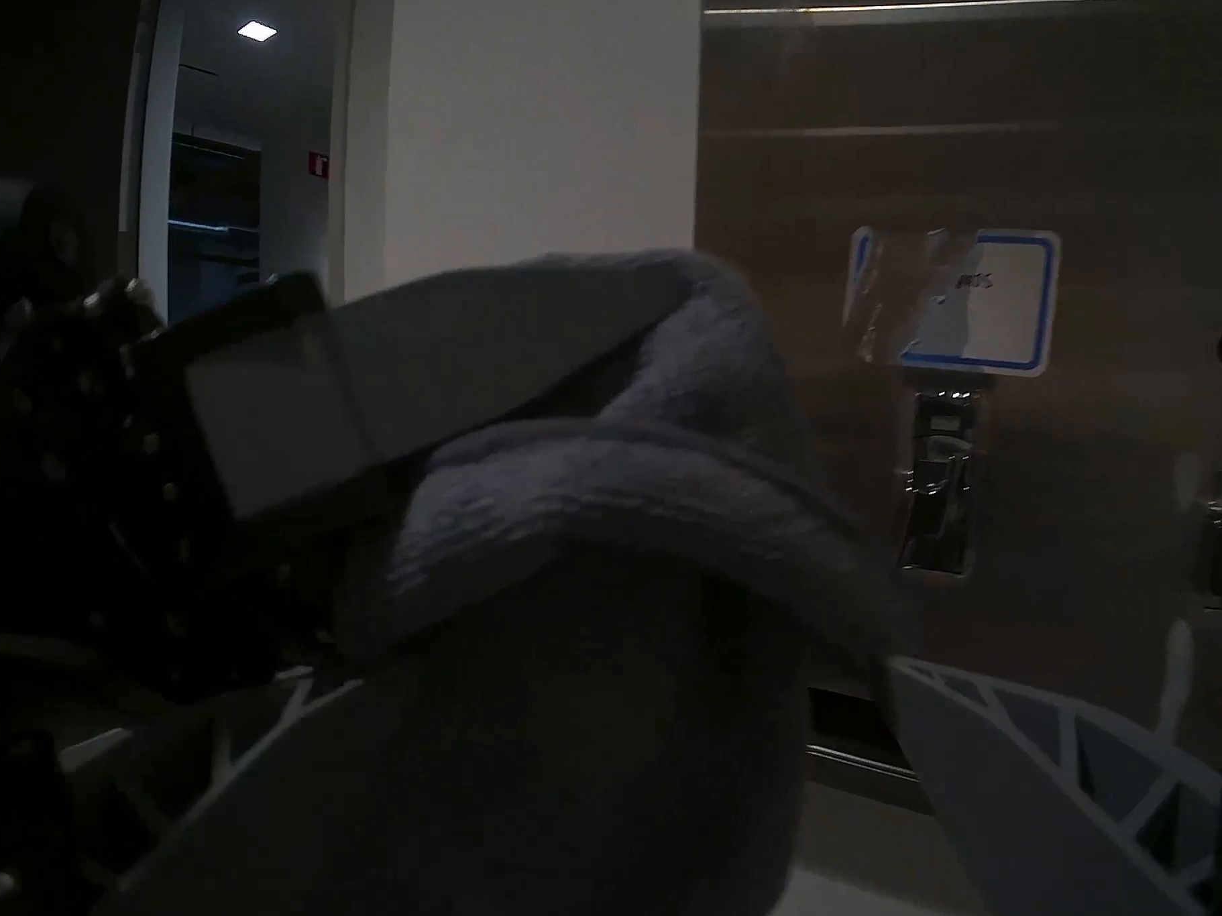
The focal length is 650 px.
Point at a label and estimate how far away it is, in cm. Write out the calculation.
Position in the image: (986, 319)
Edges: (974, 371), (986, 230)
Size in the image = √((986 - 974)² + (371 - 230)²) = 142 px
Actual size ≈ 5.8 cm
Distance from the camera = focal length · actual size / size in the image = 650 · 5.8 / 142 = 26.5 cm
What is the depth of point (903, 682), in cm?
9.7
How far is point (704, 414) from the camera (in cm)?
10.7
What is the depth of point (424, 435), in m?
0.097
